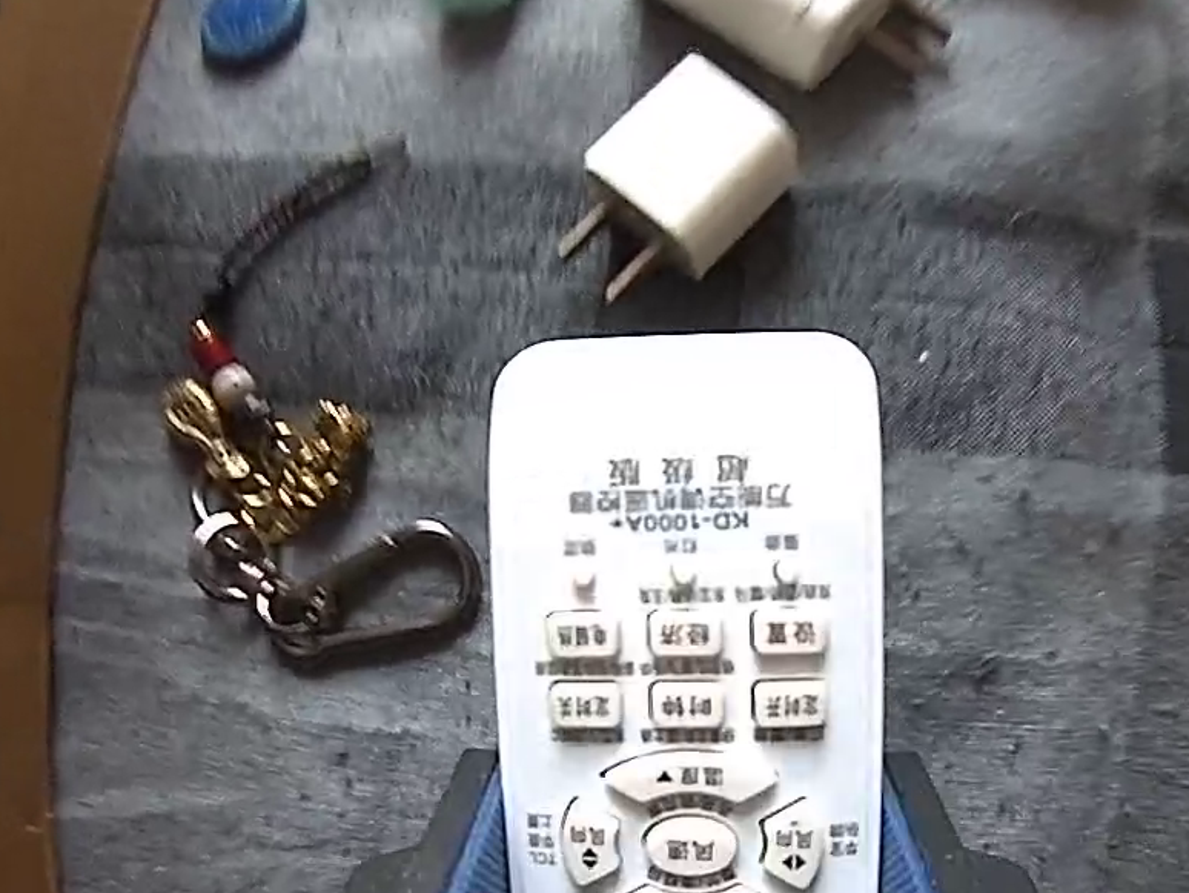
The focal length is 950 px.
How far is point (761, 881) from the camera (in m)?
0.11
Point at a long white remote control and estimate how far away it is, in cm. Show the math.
Pixel: (681, 495)
Opposite edges: (504, 798), (878, 792)
Span in pixels = sqrt((878 - 504)^2 + (798 - 792)^2) = 374 px
Physical span ≈ 4.5 cm
Distance = focal length * physical span / span in pixels = 950 * 4.5 / 374 = 11.4 cm
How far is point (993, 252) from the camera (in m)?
0.17
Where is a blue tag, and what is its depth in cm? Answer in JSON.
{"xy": [254, 9], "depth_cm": 17.5}
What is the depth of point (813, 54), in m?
0.16
